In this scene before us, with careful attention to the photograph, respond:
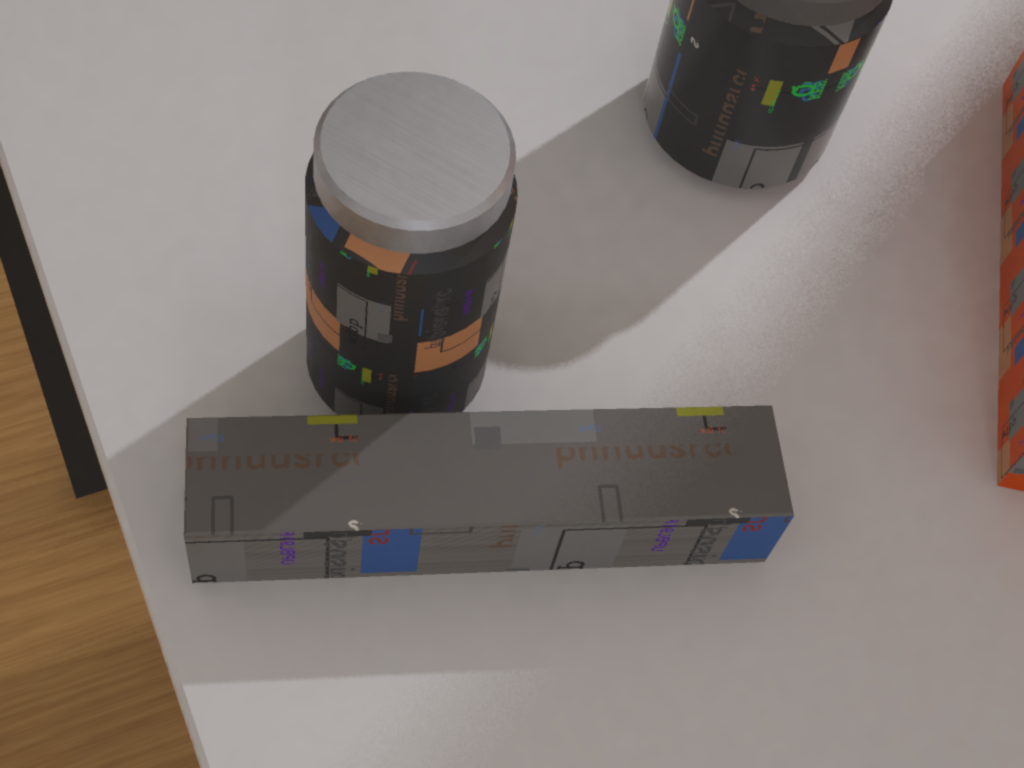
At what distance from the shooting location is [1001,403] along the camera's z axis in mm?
553

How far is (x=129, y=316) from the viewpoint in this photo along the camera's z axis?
0.534 metres

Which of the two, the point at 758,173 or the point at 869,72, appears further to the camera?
the point at 869,72

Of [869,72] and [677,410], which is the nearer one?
[677,410]

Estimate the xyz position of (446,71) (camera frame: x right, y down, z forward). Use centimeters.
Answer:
(-2.7, -12.8, 61.0)

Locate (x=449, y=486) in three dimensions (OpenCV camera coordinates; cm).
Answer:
(-2.0, 3.2, 47.1)

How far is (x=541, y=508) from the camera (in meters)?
0.471

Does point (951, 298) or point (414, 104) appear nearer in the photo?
point (414, 104)

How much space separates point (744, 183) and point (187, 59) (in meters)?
0.228

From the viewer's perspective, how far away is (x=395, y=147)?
1.407 ft

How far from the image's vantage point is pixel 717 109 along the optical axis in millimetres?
556

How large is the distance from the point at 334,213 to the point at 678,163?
0.673 feet

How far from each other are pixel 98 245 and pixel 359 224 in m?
0.167

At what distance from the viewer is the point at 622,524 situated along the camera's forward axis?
474 millimetres

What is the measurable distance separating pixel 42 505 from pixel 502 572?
0.939 m

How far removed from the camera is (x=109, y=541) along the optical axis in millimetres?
1329

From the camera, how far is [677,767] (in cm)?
47.3
